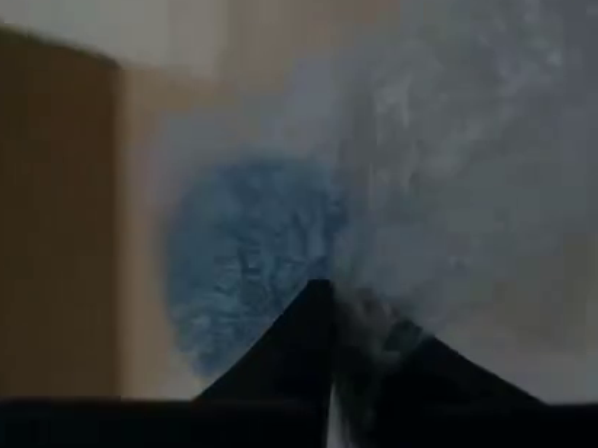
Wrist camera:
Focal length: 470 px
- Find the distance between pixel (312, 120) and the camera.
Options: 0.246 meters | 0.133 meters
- 0.246 meters
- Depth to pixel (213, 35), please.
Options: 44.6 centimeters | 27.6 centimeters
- 27.6 centimeters
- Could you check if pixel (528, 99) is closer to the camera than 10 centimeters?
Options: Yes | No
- No
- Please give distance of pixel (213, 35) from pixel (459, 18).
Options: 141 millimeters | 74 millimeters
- 141 millimeters
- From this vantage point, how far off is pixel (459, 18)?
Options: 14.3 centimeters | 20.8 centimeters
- 20.8 centimeters
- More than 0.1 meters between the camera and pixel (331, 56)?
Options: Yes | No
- Yes
